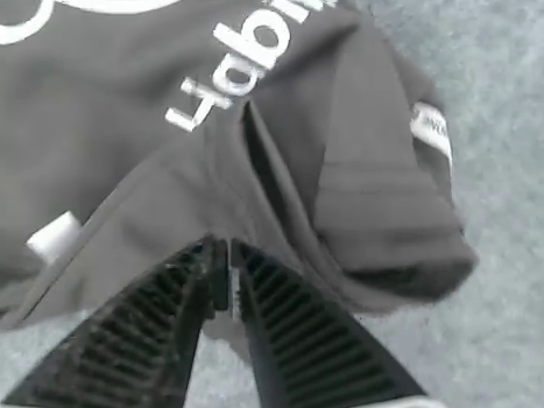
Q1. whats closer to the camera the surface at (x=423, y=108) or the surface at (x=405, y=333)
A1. The surface at (x=423, y=108) is nearer.

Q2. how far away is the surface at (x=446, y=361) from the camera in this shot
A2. It's roughly 9.1 in from the lens.

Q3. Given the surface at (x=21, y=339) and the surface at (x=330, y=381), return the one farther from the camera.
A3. Probably the surface at (x=21, y=339).

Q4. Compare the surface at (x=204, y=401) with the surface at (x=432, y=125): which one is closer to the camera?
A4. The surface at (x=432, y=125), by the look of it.

